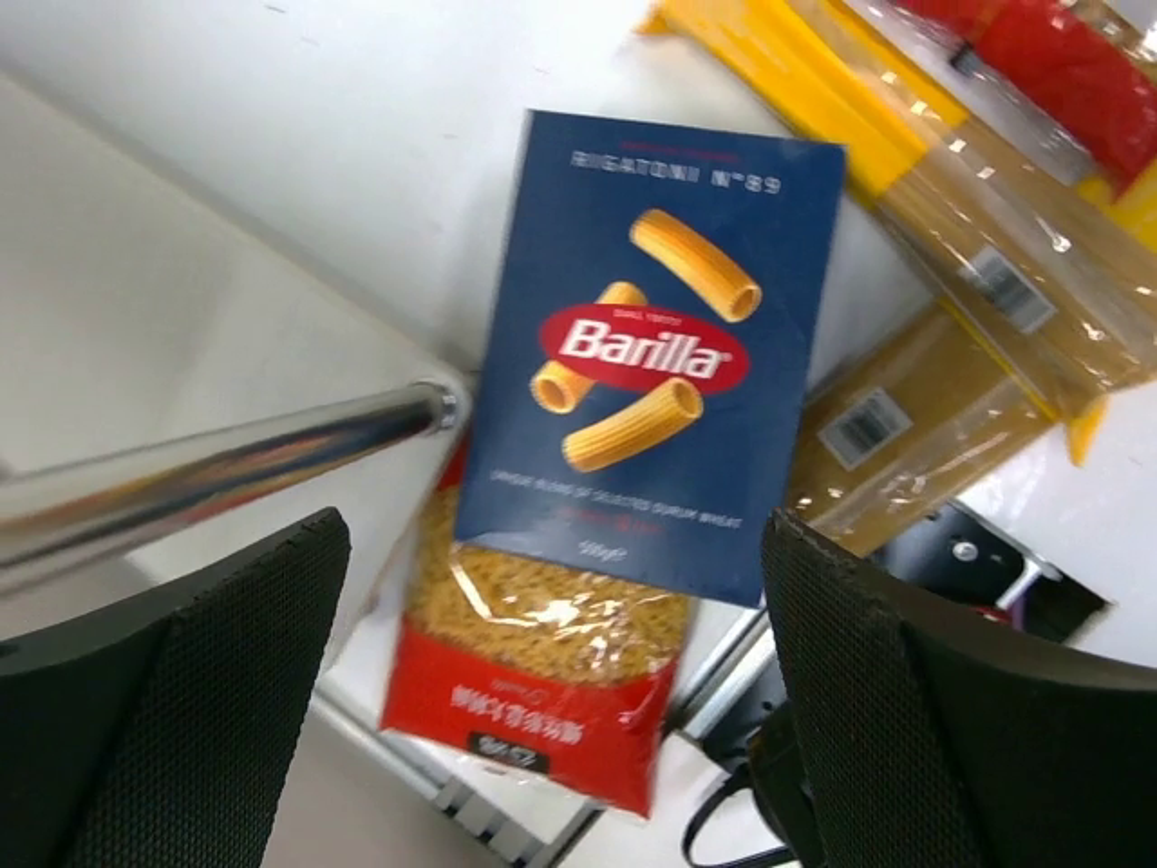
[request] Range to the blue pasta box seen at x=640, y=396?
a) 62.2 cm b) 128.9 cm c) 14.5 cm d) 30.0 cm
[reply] d
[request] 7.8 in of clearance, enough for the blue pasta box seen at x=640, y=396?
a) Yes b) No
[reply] a
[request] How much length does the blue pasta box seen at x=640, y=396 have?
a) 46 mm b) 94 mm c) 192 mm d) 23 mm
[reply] c
